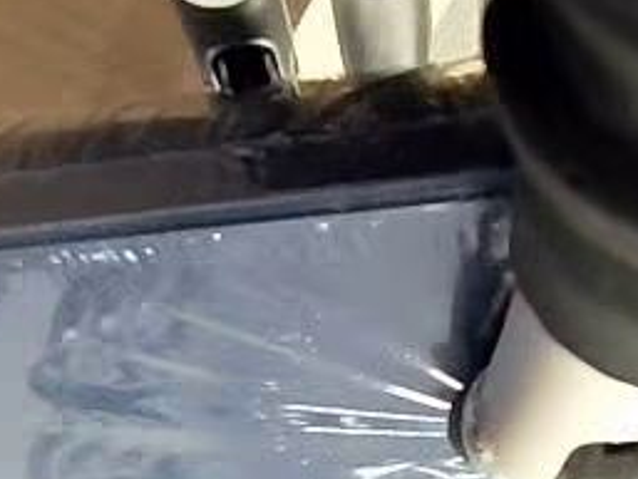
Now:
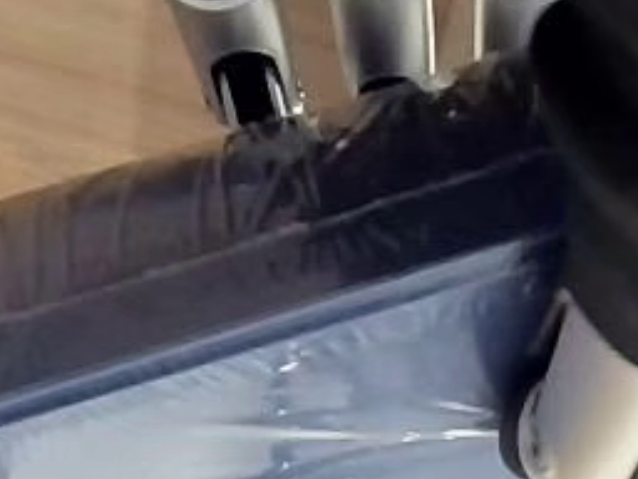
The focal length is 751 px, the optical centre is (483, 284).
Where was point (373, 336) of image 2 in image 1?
moved
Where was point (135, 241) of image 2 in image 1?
moved
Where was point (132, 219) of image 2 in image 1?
moved
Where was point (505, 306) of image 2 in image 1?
moved
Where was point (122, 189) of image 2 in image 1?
moved
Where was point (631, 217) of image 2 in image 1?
on the gripper
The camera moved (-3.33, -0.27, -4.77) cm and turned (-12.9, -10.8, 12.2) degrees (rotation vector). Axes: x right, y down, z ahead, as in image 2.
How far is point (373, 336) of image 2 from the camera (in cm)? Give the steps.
Same point in image 1: it moved, so can't triangulate
Estimated depth ≈ 8.6 cm
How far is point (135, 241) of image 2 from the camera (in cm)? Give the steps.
Same point in image 1: it moved, so can't triangulate
Estimated depth ≈ 9.2 cm
